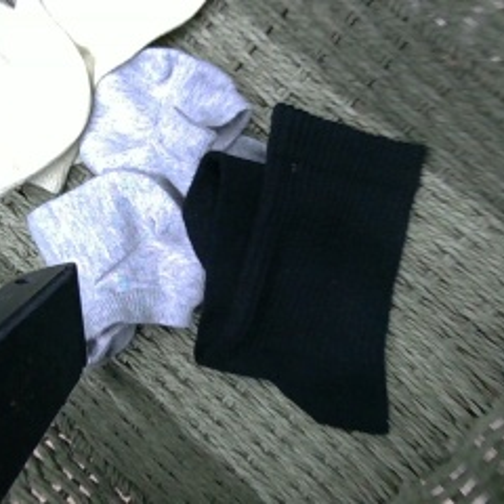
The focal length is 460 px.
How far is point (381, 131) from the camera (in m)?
0.199
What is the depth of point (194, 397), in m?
0.216
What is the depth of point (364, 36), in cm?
19.8
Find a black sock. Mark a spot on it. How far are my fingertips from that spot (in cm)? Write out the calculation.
Where the fingertips would meet: pixel (291, 278), depth ≈ 11.2 cm
Black sock: pixel (297, 225), depth ≈ 17.5 cm
Forward = object depth − fingertip depth = 17.5 − 11.2 = 6.3 cm
Right of the fingertips ≈ 0.7 cm
Down from the fingertips ≈ -1.6 cm
Total distance = √(forward² + right² + down²) = √(6.3² + 0.7² + (-1.6)²) = 6.5 cm
